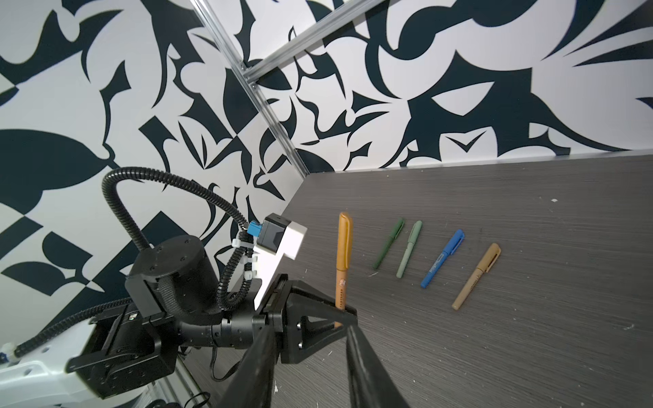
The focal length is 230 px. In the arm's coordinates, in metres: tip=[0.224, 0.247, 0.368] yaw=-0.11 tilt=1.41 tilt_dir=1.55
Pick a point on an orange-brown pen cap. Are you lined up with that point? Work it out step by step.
Orange-brown pen cap: pixel (488, 259)
Where the gripper would land if it went straight down: below the picture
Gap right in the picture ≈ 0.162 m
Gap up in the picture ≈ 0.219 m
Picture right, in the arm's axes = (cos(yaw), sin(yaw)) = (cos(-0.11), sin(-0.11)) = (0.994, -0.110)
Picture up, in the arm's axes = (-sin(yaw), cos(yaw)) = (0.110, 0.994)
Move = gap right * picture right + gap up * picture up = 0.162 * (0.994, -0.110) + 0.219 * (0.110, 0.994) = (0.185, 0.200) m
Target = tip + move = (0.224, 0.247) + (0.185, 0.200) = (0.409, 0.447) m
Distance to move = sqrt(0.185^2 + 0.200^2) = 0.272 m
Lined up (within 0.02 m)? 0.272 >= 0.02, so no
